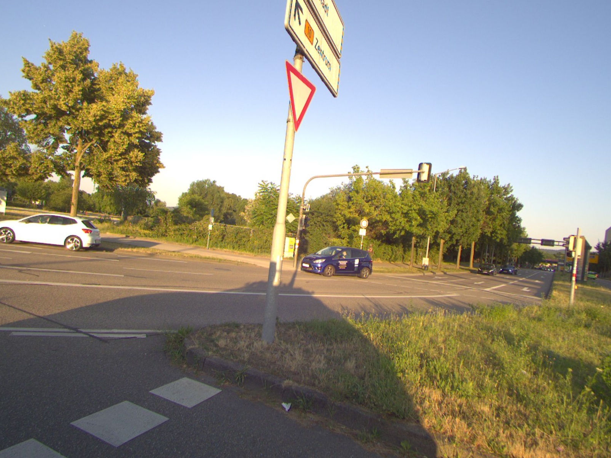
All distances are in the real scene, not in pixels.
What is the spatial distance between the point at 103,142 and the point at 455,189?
3376 cm

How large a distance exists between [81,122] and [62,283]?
1289cm

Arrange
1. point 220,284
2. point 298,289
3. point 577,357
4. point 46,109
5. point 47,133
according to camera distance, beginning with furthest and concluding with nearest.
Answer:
1. point 47,133
2. point 46,109
3. point 298,289
4. point 220,284
5. point 577,357

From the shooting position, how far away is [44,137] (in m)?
19.6

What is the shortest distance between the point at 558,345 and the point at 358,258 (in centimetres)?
1377

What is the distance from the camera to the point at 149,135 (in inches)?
871

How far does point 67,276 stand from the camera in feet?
29.2

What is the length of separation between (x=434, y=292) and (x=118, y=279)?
13.0m

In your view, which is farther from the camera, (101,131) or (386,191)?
(386,191)

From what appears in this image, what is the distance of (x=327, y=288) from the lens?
1376 centimetres

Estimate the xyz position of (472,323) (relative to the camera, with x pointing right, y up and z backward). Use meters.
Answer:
(3.52, -1.92, -8.02)

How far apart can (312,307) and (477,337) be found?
366 centimetres

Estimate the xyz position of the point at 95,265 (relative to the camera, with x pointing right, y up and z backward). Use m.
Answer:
(-6.82, -1.15, -11.97)

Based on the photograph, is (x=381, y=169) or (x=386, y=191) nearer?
(x=381, y=169)

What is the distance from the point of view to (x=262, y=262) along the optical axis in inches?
915

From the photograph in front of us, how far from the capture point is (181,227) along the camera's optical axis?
31223mm

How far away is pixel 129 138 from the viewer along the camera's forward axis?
62.8ft

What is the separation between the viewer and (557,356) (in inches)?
230

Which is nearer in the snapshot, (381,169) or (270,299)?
(270,299)

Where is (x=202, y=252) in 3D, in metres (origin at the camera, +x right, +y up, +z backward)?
(-6.65, -1.45, -23.98)

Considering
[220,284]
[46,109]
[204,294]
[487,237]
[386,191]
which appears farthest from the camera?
[487,237]

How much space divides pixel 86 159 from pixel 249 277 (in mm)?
11879

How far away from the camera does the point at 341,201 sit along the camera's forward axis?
33.6m
